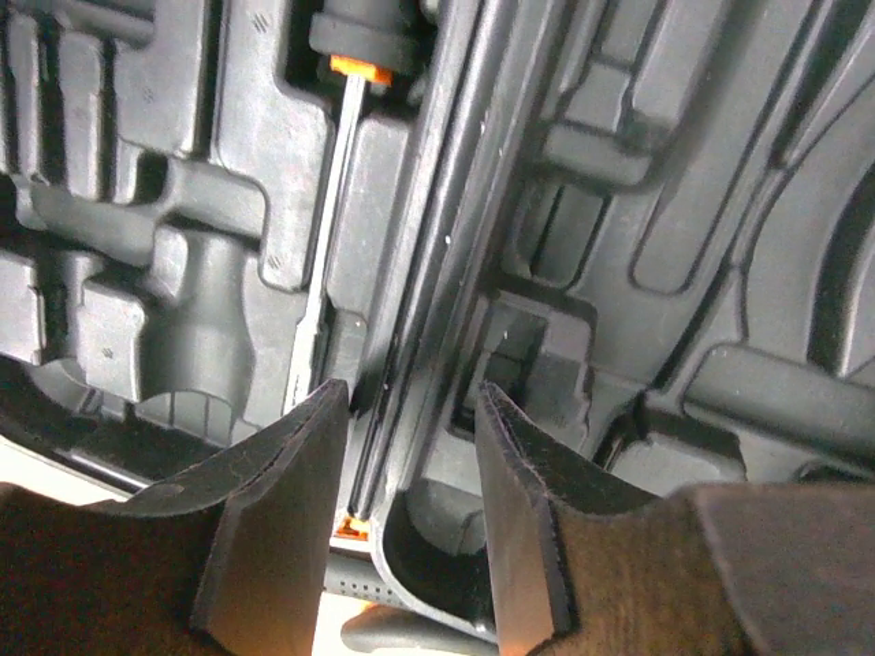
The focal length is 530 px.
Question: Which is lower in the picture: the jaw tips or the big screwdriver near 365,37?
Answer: The jaw tips are lower in the picture.

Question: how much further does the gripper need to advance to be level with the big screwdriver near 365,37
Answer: Estimated 39 millimetres.

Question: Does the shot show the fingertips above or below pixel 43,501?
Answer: The fingertips appear above pixel 43,501 in the shot.

